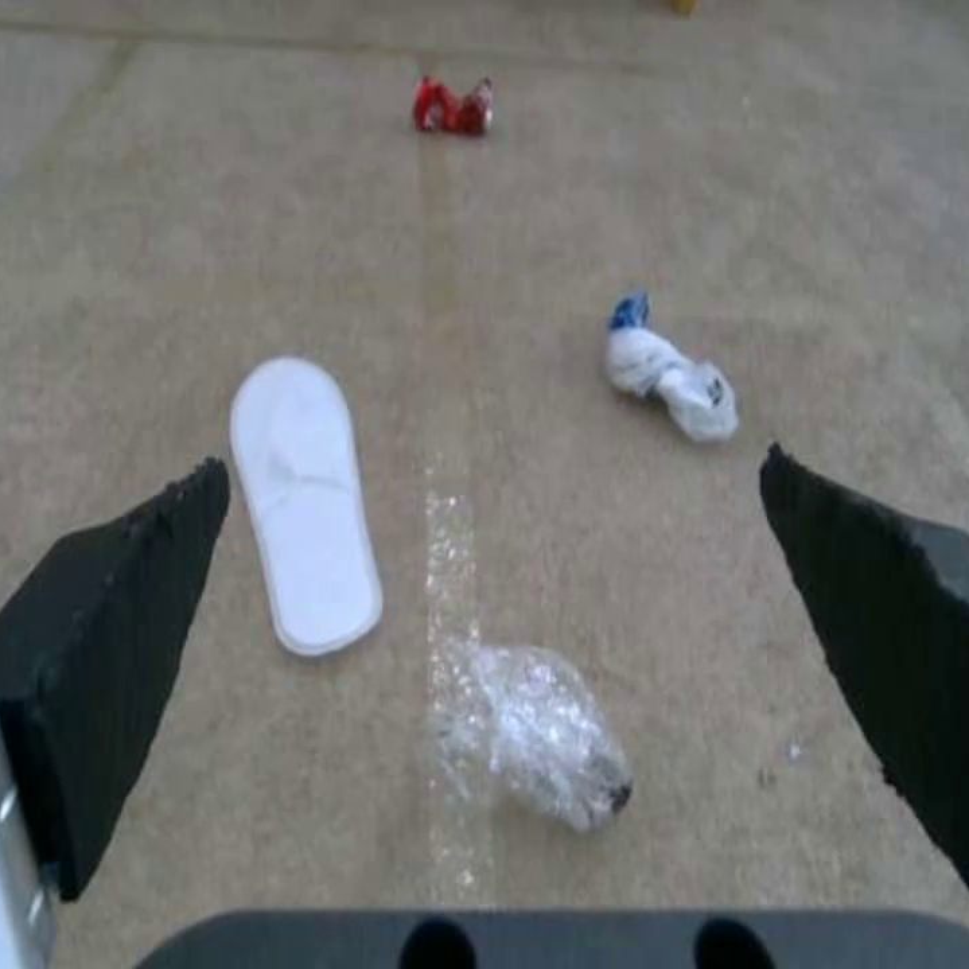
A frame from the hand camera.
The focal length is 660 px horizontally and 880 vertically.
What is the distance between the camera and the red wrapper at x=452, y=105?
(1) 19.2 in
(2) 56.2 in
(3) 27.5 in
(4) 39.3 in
4
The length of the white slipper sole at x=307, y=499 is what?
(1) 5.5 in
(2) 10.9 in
2
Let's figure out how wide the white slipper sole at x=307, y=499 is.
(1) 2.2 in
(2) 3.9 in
2
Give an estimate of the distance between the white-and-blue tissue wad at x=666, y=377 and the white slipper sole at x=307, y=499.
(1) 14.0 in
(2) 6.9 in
1
